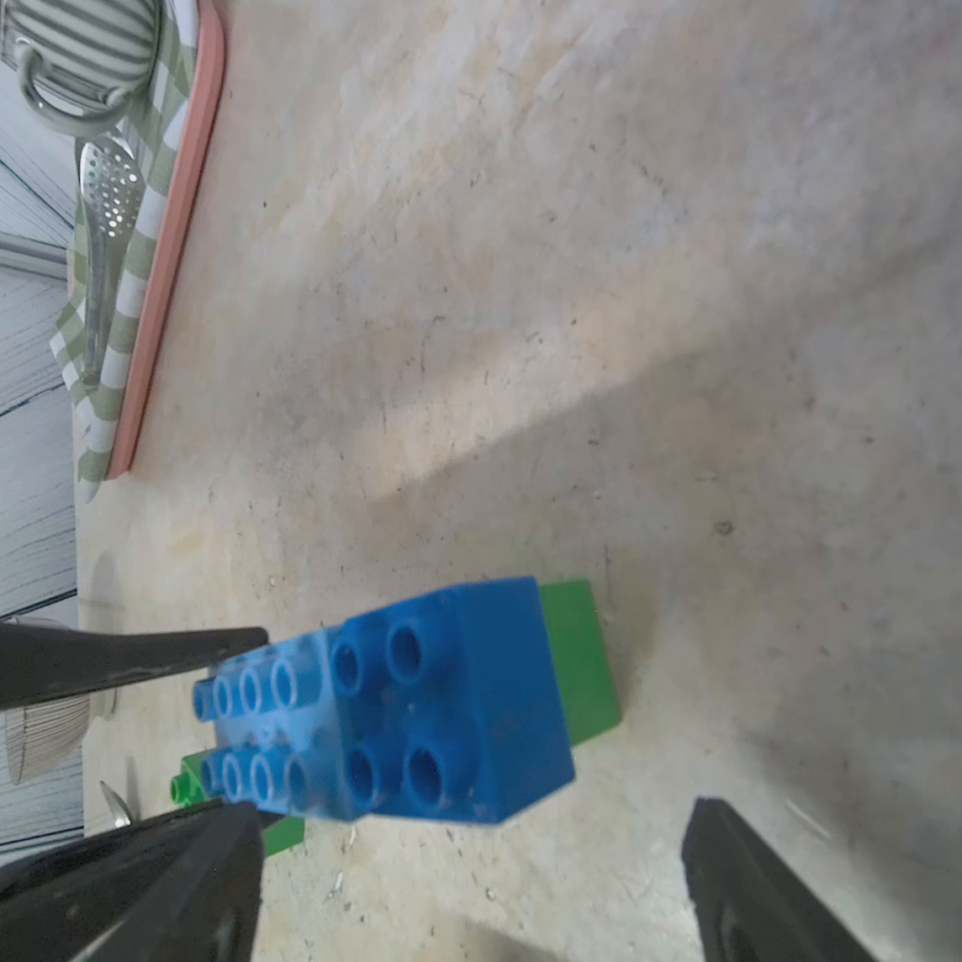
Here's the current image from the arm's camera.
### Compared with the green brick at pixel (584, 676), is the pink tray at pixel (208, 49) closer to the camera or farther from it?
Farther.

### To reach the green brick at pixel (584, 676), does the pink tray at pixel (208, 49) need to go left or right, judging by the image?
Right.

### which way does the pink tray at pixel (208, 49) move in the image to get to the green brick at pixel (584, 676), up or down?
Down.

